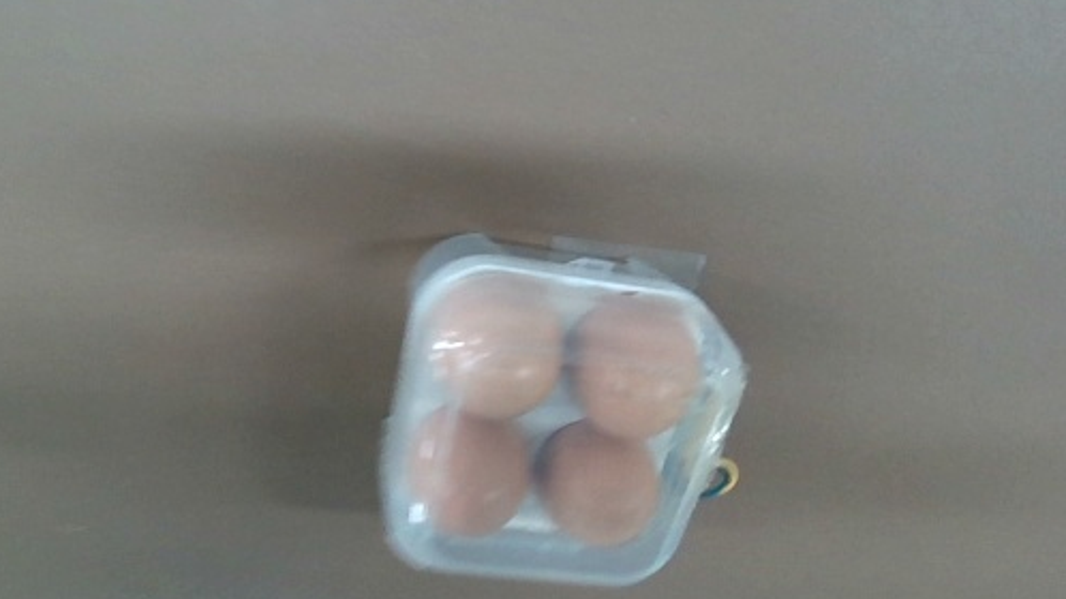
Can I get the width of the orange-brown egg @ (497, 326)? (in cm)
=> 4.0
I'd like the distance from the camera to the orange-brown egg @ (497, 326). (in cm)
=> 25.1
